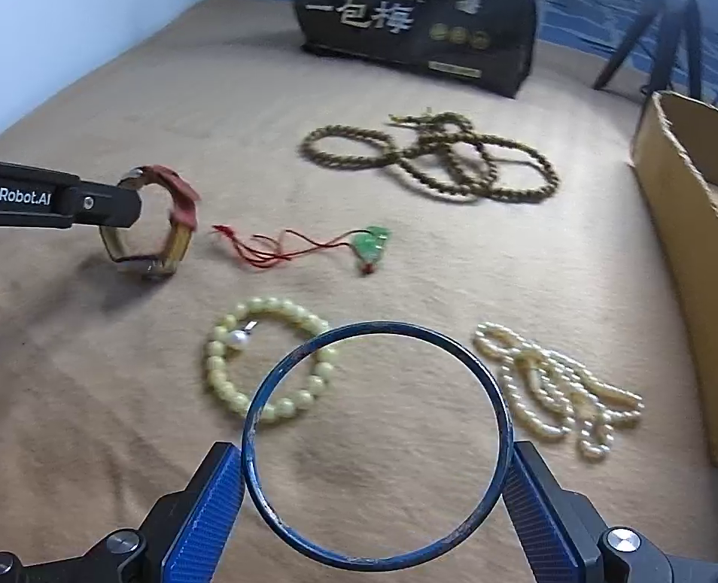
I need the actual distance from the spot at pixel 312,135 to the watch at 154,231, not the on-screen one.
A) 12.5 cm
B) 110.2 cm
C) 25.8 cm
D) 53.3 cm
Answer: A)
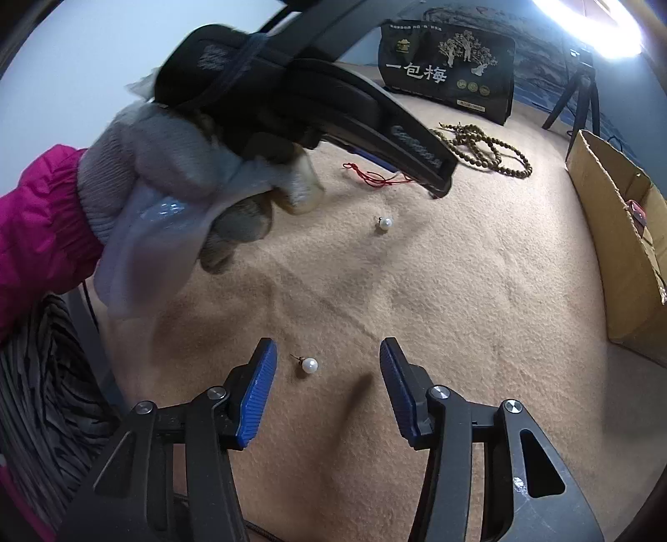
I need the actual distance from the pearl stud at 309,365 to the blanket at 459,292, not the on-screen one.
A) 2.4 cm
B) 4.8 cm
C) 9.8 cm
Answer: C)
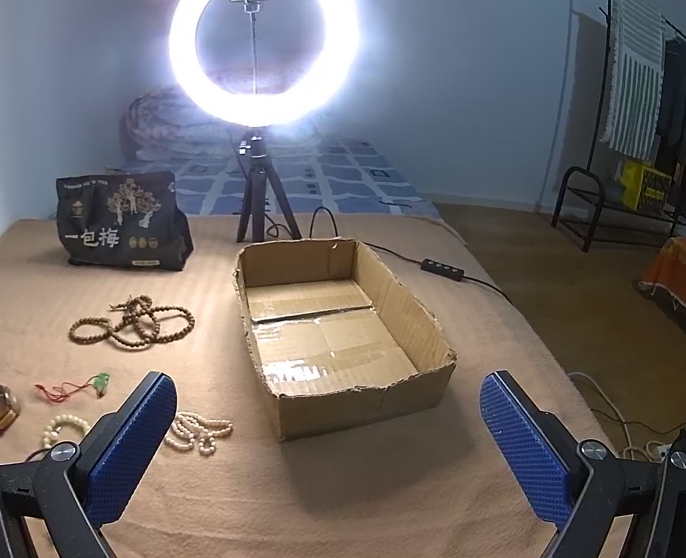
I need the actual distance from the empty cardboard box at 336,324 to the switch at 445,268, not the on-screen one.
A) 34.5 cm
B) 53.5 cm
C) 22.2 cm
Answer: C)
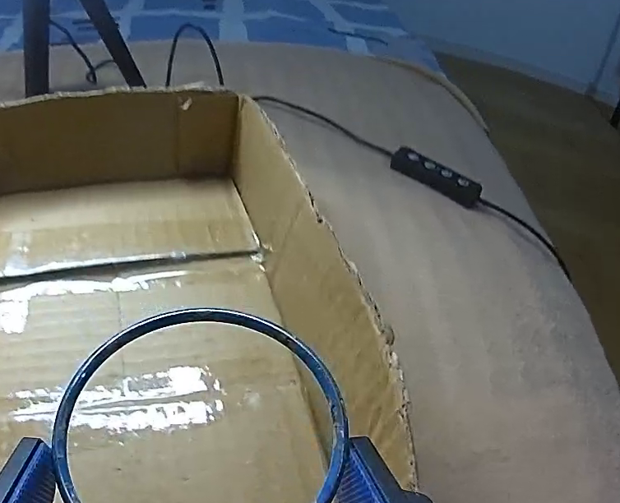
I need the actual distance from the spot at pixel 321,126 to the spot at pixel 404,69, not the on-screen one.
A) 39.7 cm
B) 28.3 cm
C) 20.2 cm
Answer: C)
